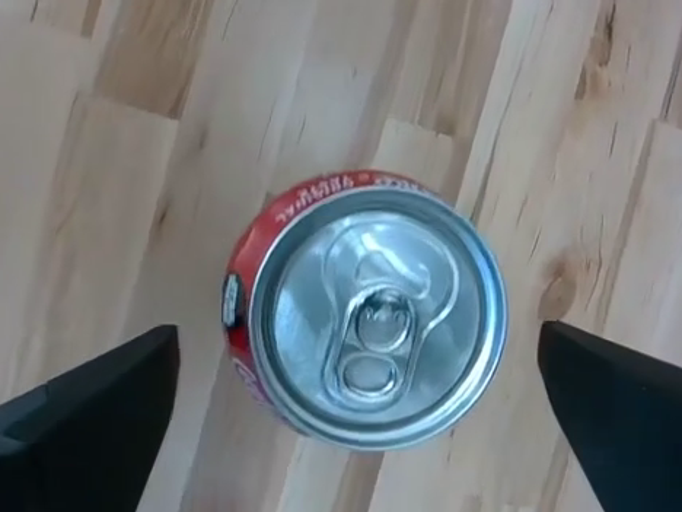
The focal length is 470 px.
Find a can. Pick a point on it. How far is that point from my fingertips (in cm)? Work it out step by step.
Where the fingertips would meet: at (358, 349), depth ≈ 11.0 cm
Can: at (365, 292), depth ≈ 9.6 cm
Forward = object depth - fingertip depth = 9.6 - 11.0 = -1.4 cm
Right of the fingertips ≈ 0.0 cm
Down from the fingertips ≈ -1.4 cm
Straight-line distance = √(forward² + right² + down²) = √((-1.4)² + 0.0² + (-1.4)²) = 2.0 cm
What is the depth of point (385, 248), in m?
0.10
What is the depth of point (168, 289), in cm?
21.0
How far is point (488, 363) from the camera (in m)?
0.10
